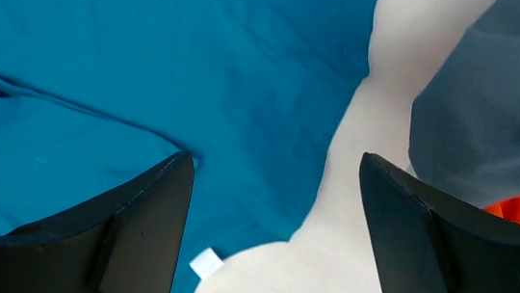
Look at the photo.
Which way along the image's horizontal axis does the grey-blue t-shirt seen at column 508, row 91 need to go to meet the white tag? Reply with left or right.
left

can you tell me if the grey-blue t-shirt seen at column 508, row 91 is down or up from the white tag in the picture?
up

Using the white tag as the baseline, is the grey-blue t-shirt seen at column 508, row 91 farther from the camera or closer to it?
closer

